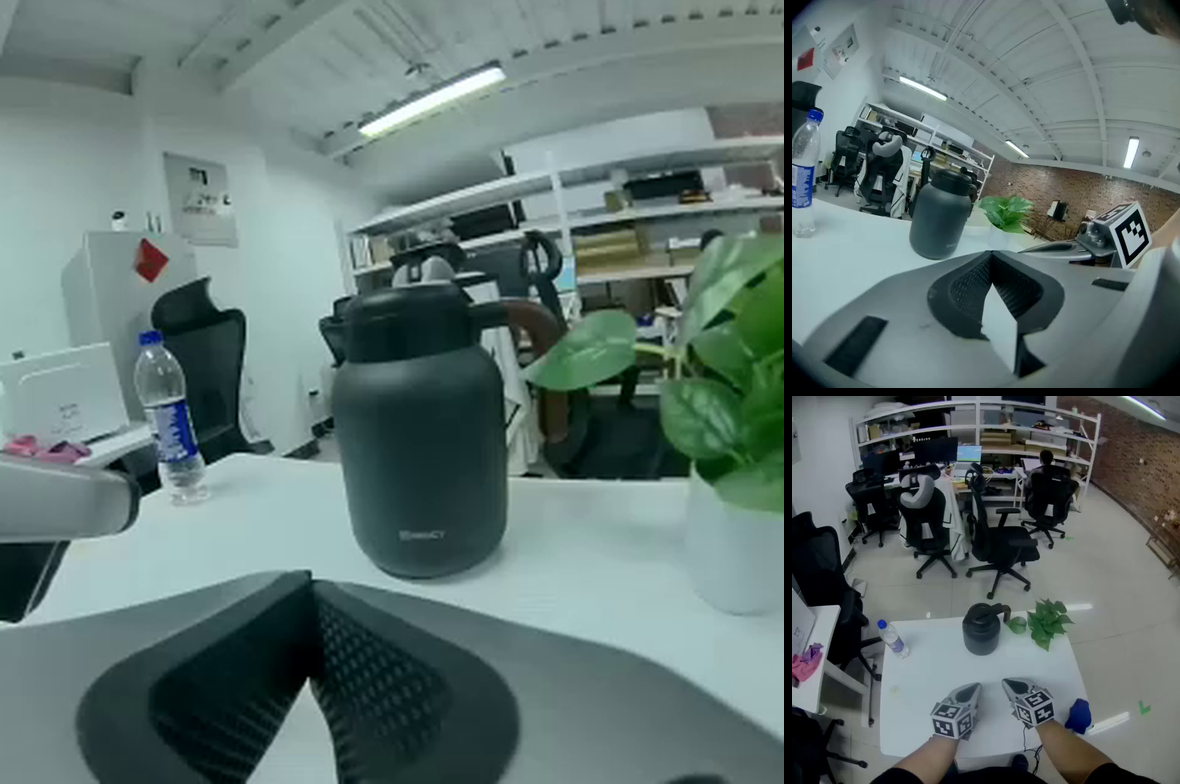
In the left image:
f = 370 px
> distance camera the spot at pixel (x=568, y=164)
Roughly is fine.
Approximately 9 ft
> Looking at this photo, is the spot at pixel (x=30, y=205) farther from the camera than the spot at pixel (x=239, y=215)?
Nope
> What is the depth value of the spot at pixel (x=600, y=222)? Roughly is fine.
Approximately 9 ft
